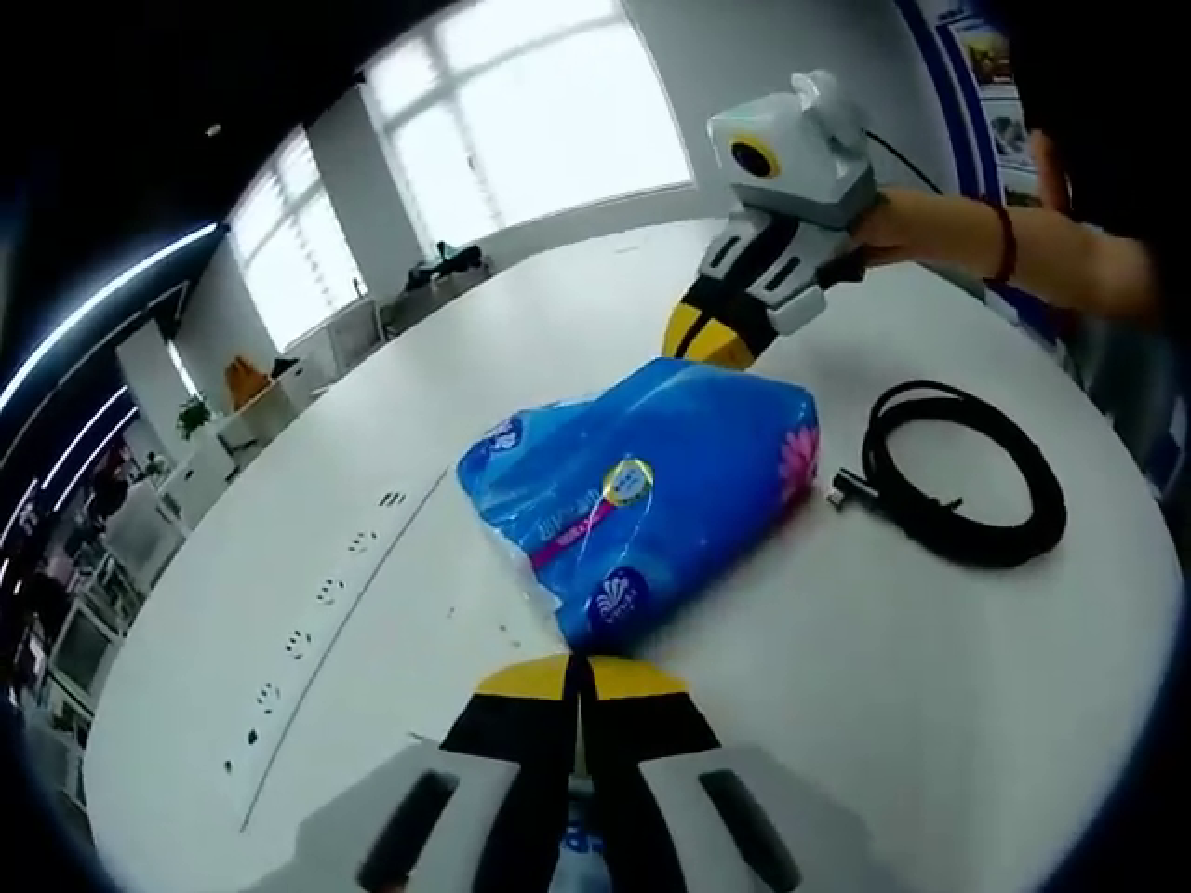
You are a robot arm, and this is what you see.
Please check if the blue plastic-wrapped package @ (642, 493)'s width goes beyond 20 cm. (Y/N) N.
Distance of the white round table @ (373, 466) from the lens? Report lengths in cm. Approximately 33.7 cm.
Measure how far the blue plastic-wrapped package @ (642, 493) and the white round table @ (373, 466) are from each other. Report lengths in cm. Approximately 30.2 cm.
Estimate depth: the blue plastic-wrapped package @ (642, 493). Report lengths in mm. Approximately 135 mm.
